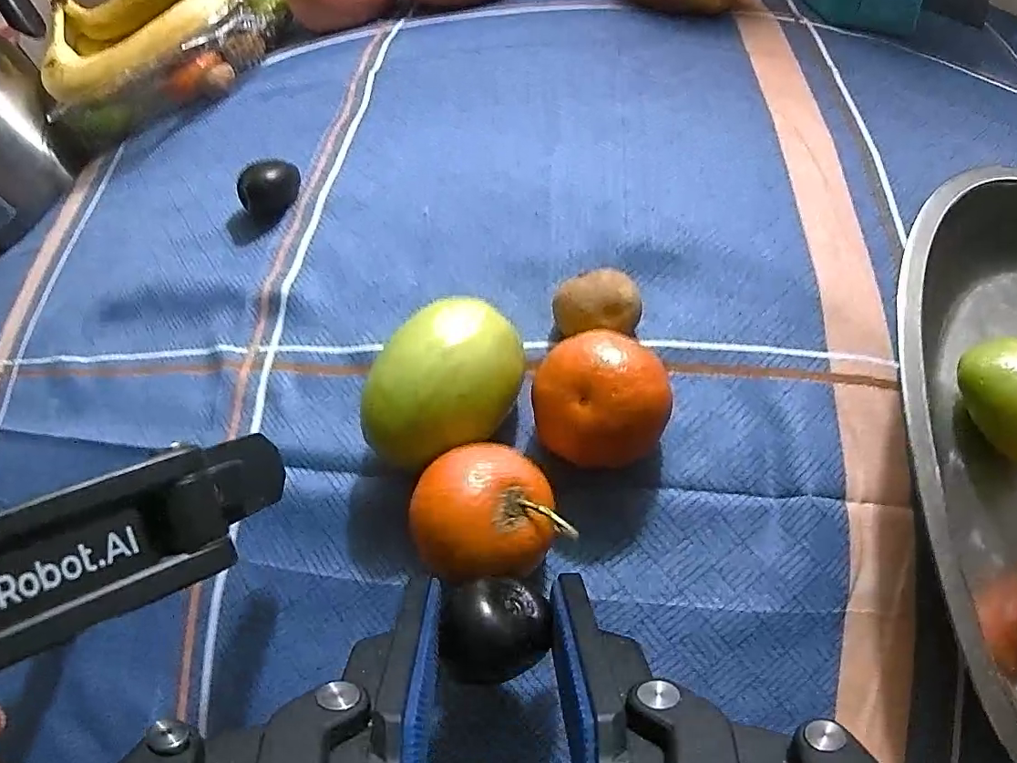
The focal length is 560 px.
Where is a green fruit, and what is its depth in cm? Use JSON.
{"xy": [442, 382], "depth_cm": 13.8}
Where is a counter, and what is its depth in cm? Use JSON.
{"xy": [583, 140], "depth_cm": 19.7}
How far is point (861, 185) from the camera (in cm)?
16.6
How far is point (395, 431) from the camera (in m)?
0.141
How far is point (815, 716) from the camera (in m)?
0.120
